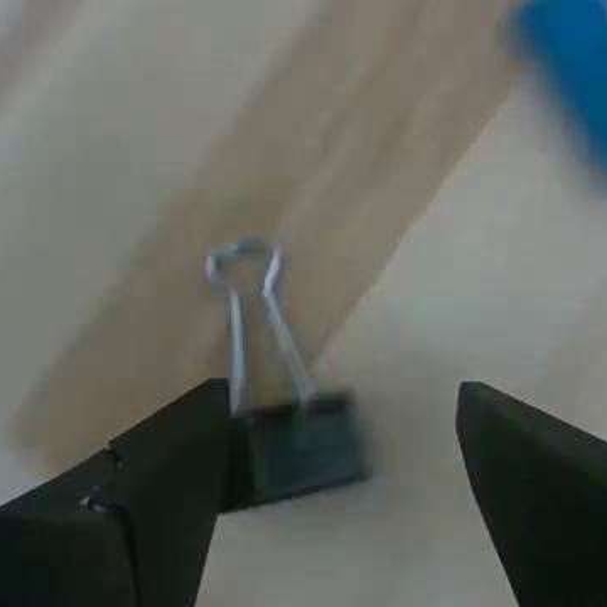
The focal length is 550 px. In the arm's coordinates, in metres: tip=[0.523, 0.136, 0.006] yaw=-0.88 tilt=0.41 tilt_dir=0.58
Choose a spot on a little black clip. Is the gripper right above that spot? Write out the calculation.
Little black clip: pixel (300, 447)
Spot straight below the gripper: (341, 397)
Error right in the image ~ -0.010 m
Error up in the image ~ -0.010 m
Image right, in the arm's axes = (cos(yaw), sin(yaw)) = (cos(-0.88), sin(-0.88)) = (0.637, -0.771)
Image up, in the arm's axes = (-sin(yaw), cos(yaw)) = (0.771, 0.637)
Move = error right * image right + error up * image up = -0.010 * (0.637, -0.771) + (-0.010) * (0.771, 0.637) = (-0.014, 0.001) m
New position = tip + move = (0.523, 0.136) + (-0.014, 0.001) = (0.509, 0.137) m
Length of the move = sqrt((-0.014)**2 + 0.001**2) = 0.014 m
Lined up (within 0.02 m)? 0.014 < 0.02, so yes
